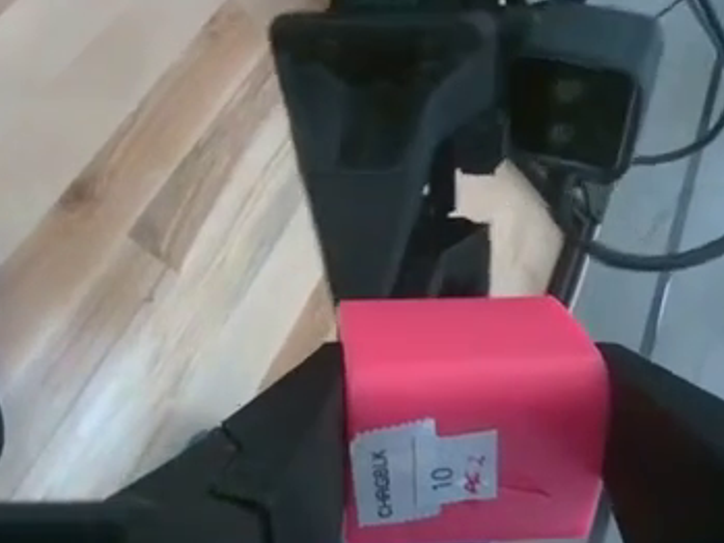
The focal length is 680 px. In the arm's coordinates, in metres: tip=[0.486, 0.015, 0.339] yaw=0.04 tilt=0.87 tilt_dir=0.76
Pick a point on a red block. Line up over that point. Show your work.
Red block: pixel (469, 384)
Where the gripper would land: (474, 369)
Offset right in the picture ~ -0.011 m
Offset up in the picture ~ -0.002 m
Picture right, in the arm's axes = (cos(yaw), sin(yaw)) = (cos(0.04), sin(0.04)) = (0.999, 0.040)
Picture up, in the arm's axes = (-sin(yaw), cos(yaw)) = (-0.040, 0.999)
Move = offset right * picture right + offset up * picture up = -0.011 * (0.999, 0.040) + (-0.002) * (-0.040, 0.999) = (-0.011, -0.002) m
Goal = tip + move = (0.486, 0.015) + (-0.011, -0.002) = (0.475, 0.013) m
Length of the move = sqrt((-0.011)**2 + (-0.002)**2) = 0.011 m
Lined up before moving (within 0.02 m)? 0.011 < 0.02, so yes
